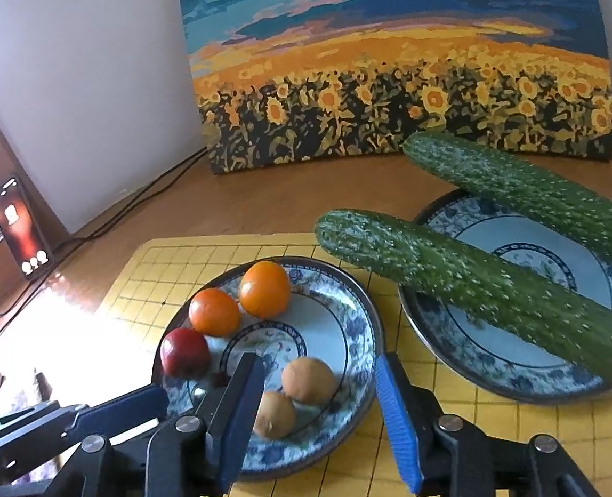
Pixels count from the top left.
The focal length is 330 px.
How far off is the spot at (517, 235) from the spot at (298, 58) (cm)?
27.9 cm
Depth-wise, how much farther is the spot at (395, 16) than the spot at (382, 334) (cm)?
10.0 cm
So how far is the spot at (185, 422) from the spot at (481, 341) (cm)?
15.2 cm
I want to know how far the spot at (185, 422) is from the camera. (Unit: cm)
7.5 cm
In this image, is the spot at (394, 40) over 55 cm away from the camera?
No
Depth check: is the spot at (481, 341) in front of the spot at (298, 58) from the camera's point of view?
Yes
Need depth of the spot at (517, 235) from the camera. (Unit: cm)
20.1 cm
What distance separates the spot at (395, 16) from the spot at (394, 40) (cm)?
2.8 cm
